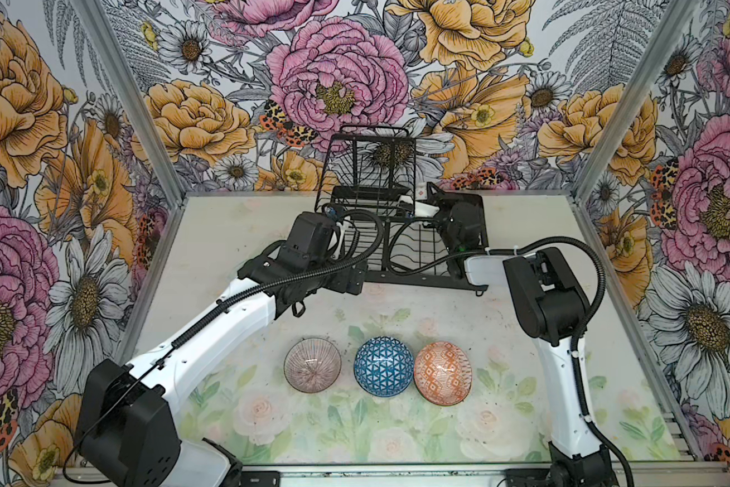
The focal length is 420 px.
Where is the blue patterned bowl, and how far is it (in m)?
(383, 365), 0.874 m
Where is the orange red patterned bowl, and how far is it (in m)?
(442, 374), 0.865 m
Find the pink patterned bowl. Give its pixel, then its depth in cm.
(313, 364), 89.6 cm
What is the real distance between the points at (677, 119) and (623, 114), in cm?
15.4
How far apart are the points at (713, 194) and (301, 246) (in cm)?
79.1
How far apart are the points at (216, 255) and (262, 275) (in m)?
0.58
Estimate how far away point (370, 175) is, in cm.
124.0
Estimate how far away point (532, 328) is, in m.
0.65
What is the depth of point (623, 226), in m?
1.09
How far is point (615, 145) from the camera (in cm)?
111.3
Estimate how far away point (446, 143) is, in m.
1.15
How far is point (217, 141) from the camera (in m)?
1.15
